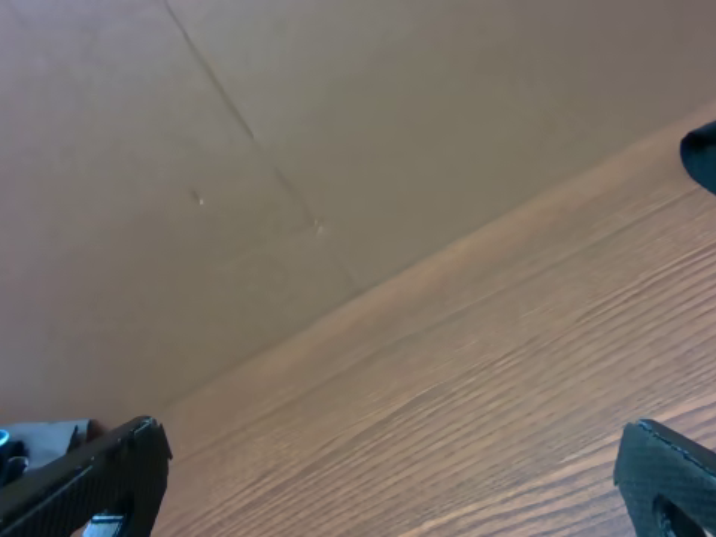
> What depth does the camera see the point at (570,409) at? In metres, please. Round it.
0.31 m, roughly.
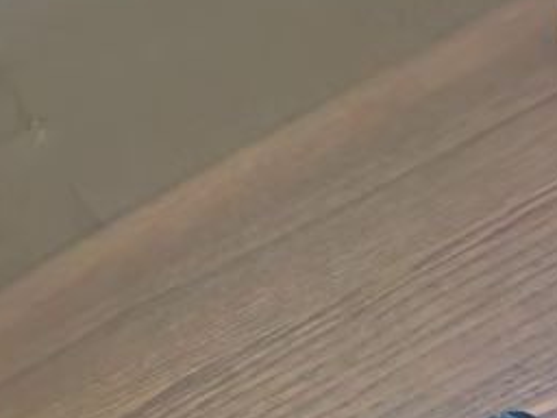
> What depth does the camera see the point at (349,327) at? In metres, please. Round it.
0.39 m, roughly.
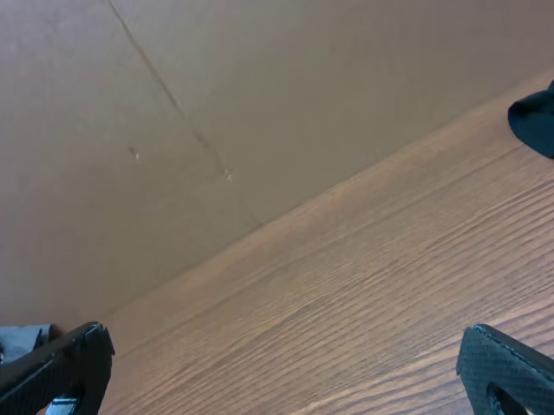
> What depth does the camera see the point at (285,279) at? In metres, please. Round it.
0.48 m, roughly.
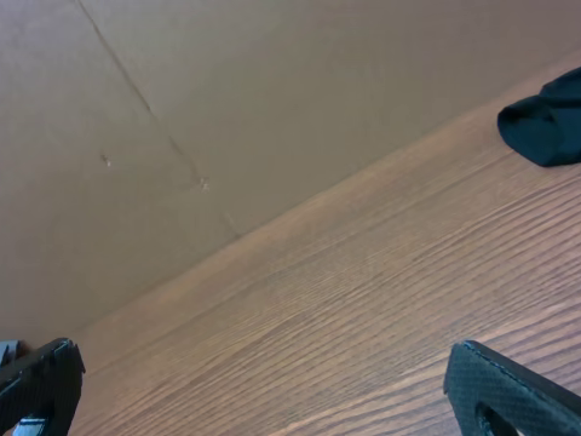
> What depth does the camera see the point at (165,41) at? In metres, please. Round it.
0.52 m, roughly.
